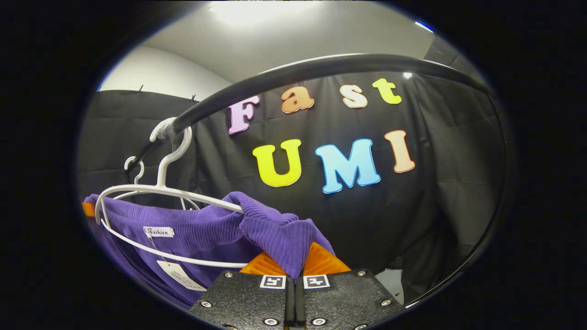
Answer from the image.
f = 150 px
Query: What is the distance between the camera and the point at (324, 258)? Use m.
Result: About 0.09 metres.
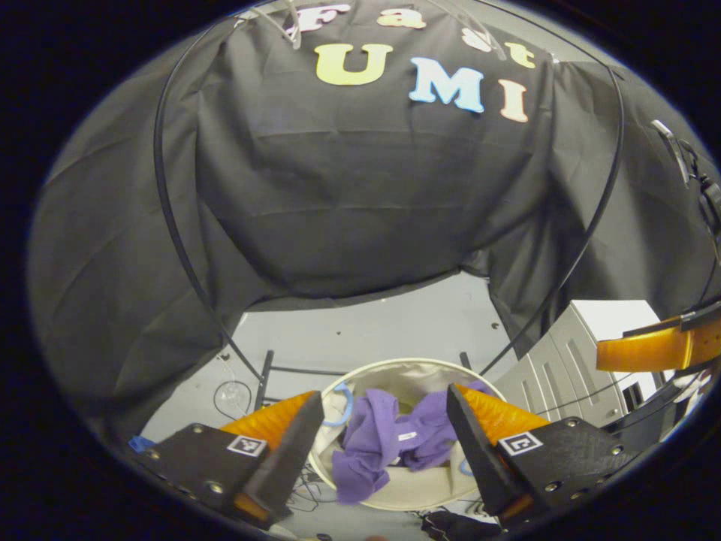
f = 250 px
Query: What is the distance between the camera and the point at (472, 167)? Use m.
Result: About 0.84 metres.
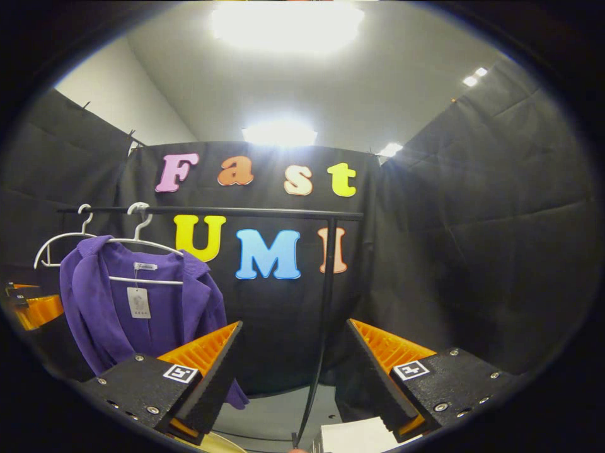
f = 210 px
Query: What is the distance between the camera and the point at (268, 122)? Use m.
Result: About 2.96 metres.
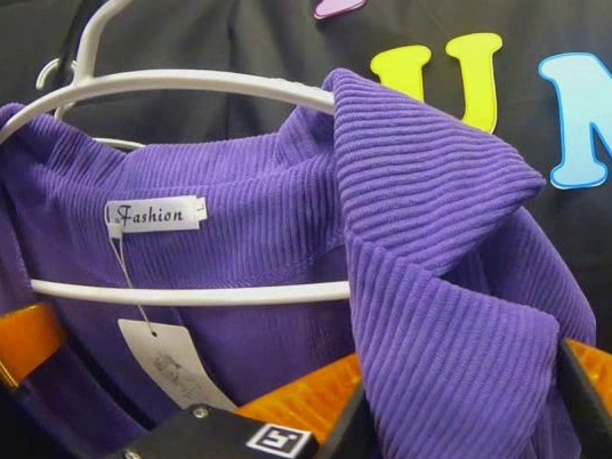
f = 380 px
Query: What is the distance between the camera and the point at (588, 387)? Use m.
Result: About 0.08 metres.
